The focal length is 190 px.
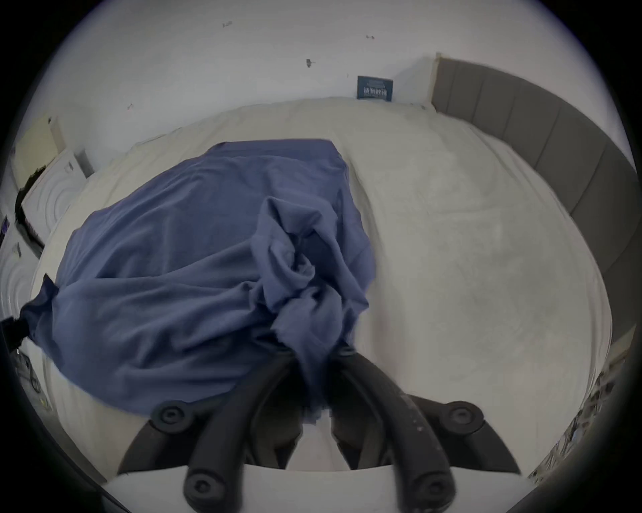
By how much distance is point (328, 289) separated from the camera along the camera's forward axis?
112mm

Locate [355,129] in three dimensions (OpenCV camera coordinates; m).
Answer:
(0.068, -0.251, 0.315)

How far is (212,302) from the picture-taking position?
108 millimetres

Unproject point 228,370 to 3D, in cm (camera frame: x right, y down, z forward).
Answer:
(-5.9, 7.2, 9.7)

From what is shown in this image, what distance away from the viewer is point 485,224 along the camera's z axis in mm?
175

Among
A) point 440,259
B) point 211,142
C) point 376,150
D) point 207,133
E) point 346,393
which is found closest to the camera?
point 346,393

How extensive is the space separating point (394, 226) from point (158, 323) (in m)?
0.211

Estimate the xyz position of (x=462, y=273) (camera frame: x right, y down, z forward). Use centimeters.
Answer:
(12.9, 1.5, 14.3)

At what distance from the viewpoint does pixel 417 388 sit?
0.316ft

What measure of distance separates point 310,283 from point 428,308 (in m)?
0.093

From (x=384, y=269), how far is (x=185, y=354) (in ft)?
0.528

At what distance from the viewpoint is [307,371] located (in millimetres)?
82

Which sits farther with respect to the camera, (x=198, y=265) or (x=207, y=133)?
(x=207, y=133)

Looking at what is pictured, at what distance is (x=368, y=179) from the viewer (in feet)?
0.686

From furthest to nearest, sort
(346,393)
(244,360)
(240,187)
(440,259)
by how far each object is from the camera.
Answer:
(240,187)
(440,259)
(244,360)
(346,393)

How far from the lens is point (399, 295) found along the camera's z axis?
0.134m

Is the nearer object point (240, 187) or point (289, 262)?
point (289, 262)

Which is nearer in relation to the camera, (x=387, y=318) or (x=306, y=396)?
(x=306, y=396)

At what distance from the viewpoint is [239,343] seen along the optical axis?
0.107 m

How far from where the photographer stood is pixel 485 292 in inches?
5.15

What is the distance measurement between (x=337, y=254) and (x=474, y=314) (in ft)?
0.422

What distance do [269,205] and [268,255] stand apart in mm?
41

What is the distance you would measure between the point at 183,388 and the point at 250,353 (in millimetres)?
60
